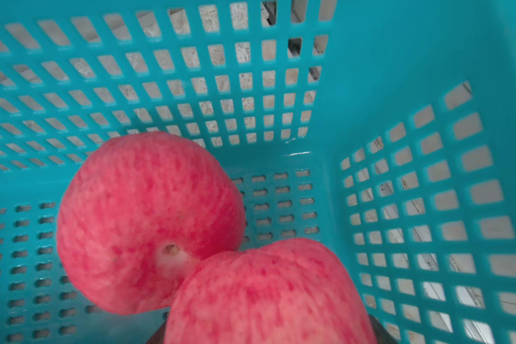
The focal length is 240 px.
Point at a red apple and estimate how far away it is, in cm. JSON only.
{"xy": [268, 324], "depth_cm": 6.1}
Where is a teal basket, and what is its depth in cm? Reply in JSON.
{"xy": [376, 89], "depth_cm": 10.8}
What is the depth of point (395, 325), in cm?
12.8
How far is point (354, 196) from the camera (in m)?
0.146
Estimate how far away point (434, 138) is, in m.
0.092
